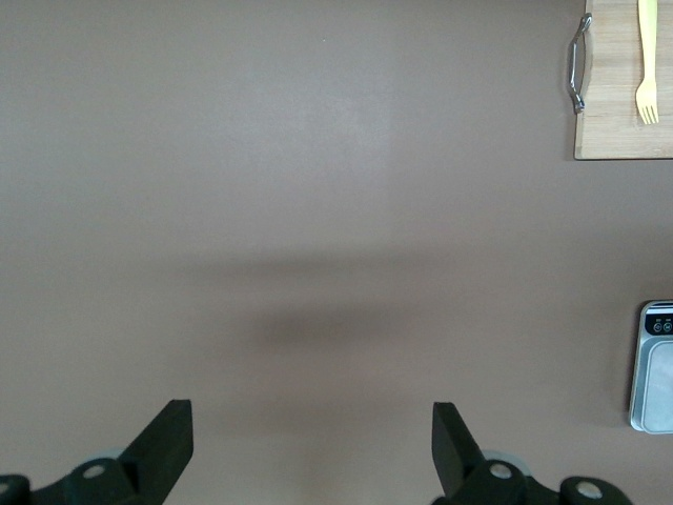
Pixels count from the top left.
(1) Depth to the yellow fork located at column 646, row 62, please. Reply in plain English.
Solution: Roughly 51.3 cm from the viewpoint.
(2) Camera distance of the scale located at column 654, row 367? Reply in plain English.
Solution: 57.4 cm or so.
(3) What's the 3D distance the scale located at column 654, row 367 to the wooden cutting board located at column 620, row 126? Reply in plain English.
Solution: Close to 34.0 cm.
(4) Estimate depth: pixel column 337, row 361. Reply in plain English.
Solution: 58.3 cm, roughly.
(5) In this image, which is closer: the wooden cutting board located at column 620, row 126 or pixel column 614, row 427? Reply in plain English.
Solution: The closer one is the wooden cutting board located at column 620, row 126.
(6) What's the camera's distance to pixel column 594, row 207? Reply in plain English.
Solution: Roughly 55.8 cm from the viewpoint.
(7) Which of pixel column 159, row 139 or pixel column 332, row 442 is the shorter distance from the camera? Reply in plain English.
Solution: The nearer one is pixel column 159, row 139.
(8) Need depth of pixel column 586, row 26 from the camera. Reply in plain English.
Solution: 50.9 cm from the camera.
